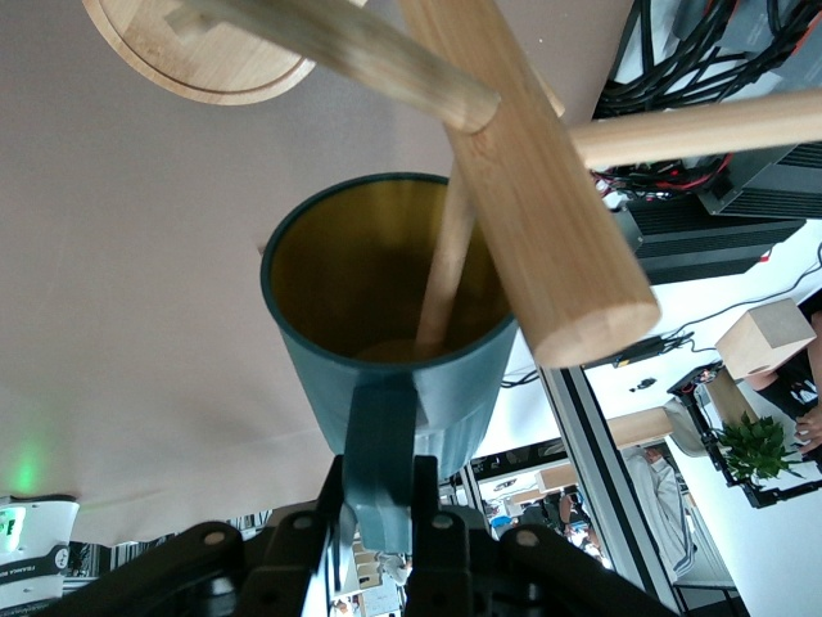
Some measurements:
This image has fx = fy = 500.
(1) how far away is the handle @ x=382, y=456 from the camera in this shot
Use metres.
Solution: 0.124 m
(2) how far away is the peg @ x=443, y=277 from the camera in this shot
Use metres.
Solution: 0.141 m
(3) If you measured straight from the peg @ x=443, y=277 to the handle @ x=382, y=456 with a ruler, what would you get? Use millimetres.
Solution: 52 mm
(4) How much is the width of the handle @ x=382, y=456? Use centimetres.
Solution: 1.7 cm
